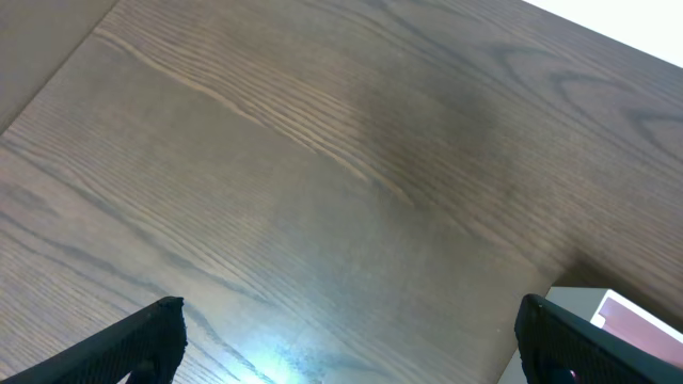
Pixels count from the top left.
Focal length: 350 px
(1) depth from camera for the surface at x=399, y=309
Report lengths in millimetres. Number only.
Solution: 394
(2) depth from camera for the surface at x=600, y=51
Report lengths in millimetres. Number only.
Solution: 477
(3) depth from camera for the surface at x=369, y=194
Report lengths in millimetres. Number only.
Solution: 428
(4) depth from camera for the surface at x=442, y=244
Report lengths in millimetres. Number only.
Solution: 412
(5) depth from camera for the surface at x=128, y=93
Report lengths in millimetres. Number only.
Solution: 464
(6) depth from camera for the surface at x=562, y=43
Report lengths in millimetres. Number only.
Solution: 481
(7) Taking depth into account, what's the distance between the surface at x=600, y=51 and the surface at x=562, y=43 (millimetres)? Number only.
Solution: 52
